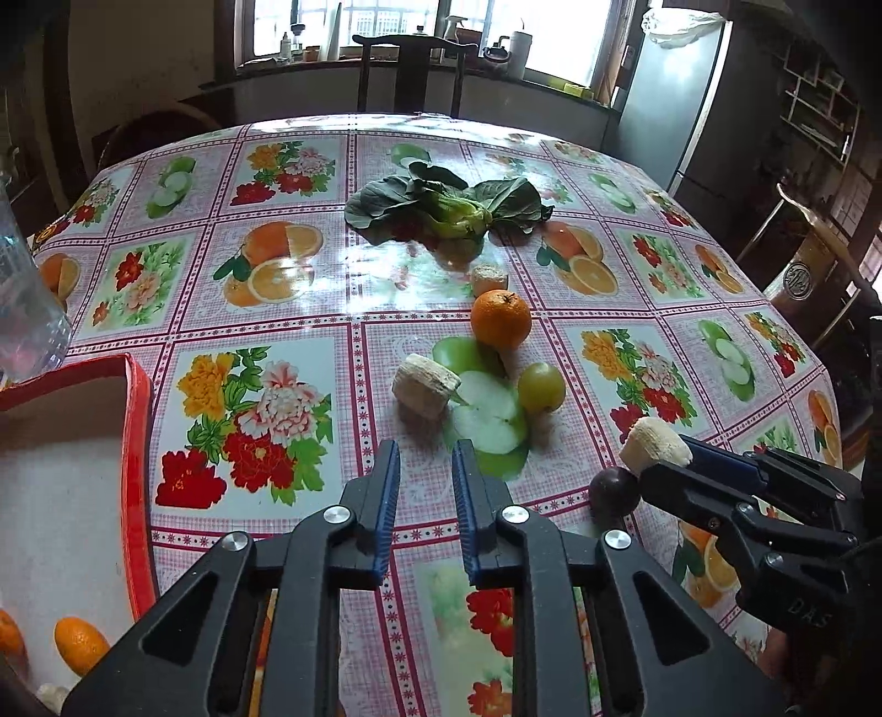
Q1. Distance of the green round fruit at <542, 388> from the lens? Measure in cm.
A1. 16.0cm

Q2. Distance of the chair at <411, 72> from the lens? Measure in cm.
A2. 92.4cm

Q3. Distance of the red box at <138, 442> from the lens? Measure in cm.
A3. 11.3cm

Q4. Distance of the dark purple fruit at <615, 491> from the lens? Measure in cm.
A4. 13.2cm

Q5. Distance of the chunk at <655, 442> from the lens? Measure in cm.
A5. 11.4cm

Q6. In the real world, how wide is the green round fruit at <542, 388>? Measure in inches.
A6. 1.0in

